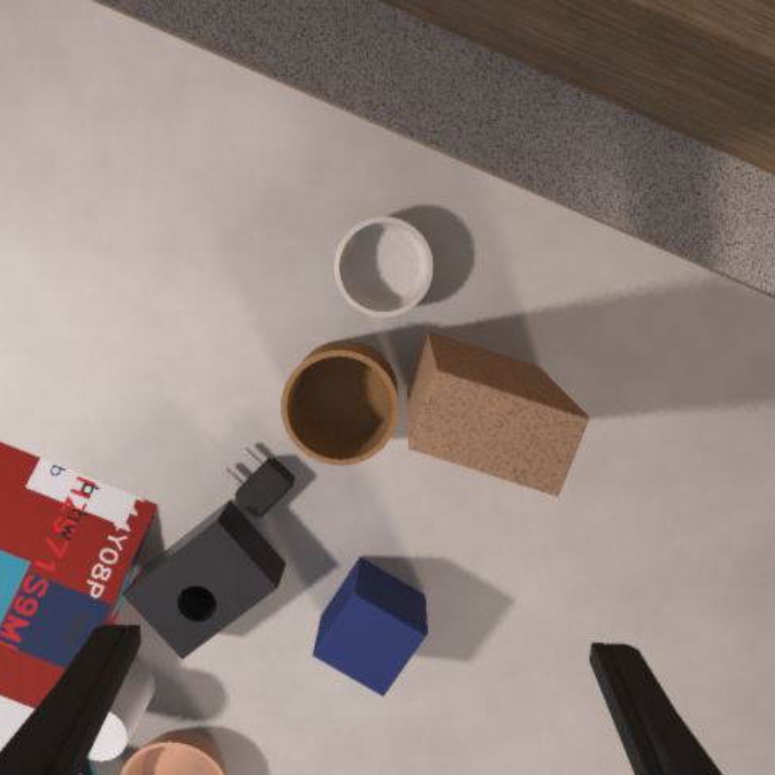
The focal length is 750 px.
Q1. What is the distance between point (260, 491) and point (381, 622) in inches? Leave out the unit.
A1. 4

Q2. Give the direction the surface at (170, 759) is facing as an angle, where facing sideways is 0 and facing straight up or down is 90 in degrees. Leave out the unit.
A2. 90

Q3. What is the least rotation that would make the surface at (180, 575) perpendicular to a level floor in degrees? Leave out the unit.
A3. 90

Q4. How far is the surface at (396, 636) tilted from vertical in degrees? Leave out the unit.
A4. 90

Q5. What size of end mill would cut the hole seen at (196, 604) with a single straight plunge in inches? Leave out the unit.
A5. 1

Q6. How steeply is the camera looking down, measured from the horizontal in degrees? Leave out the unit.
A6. 78

